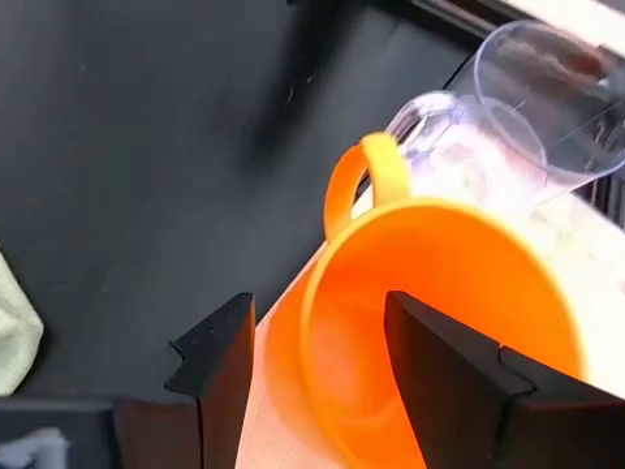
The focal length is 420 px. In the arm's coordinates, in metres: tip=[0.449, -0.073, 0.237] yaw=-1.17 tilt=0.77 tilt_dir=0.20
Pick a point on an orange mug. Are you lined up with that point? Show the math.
Orange mug: pixel (466, 272)
Going straight down, the gripper lands at: (234, 375)
Gap right in the image ≈ 0.061 m
Gap up in the image ≈ 0.021 m
Image right, in the arm's axes = (cos(yaw), sin(yaw)) = (cos(-1.17), sin(-1.17)) = (0.390, -0.921)
Image up, in the arm's axes = (-sin(yaw), cos(yaw)) = (0.921, 0.390)
Move = gap right · image right + gap up · image up = 0.061 · (0.390, -0.921) + 0.021 · (0.921, 0.390) = (0.043, -0.048) m
New position = tip + move = (0.449, -0.073) + (0.043, -0.048) = (0.492, -0.121) m
Length of the move = √(0.043² + (-0.048)²) = 0.064 m
Lined up (within 0.02 m)? 0.064 ≥ 0.02, so no
